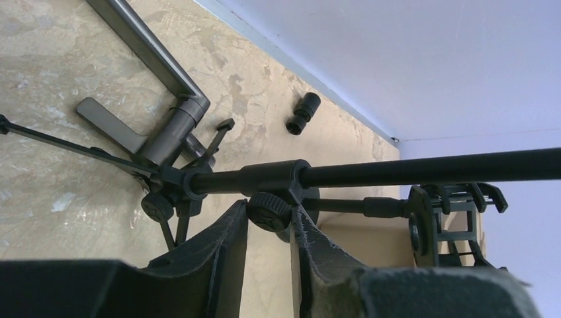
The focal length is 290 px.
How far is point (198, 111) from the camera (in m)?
0.254
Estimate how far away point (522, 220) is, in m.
0.722
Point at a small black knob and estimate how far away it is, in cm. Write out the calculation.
Location: (269, 211)
Endpoints: (260, 227), (277, 197)
Apparent size = √((277 - 260)² + (227 - 197)²) = 34 px
Actual size ≈ 1.7 cm
Distance from the camera = focal length · actual size / apparent size = 290 · 1.7 / 34 = 14.5 cm
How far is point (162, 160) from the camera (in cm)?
22.4
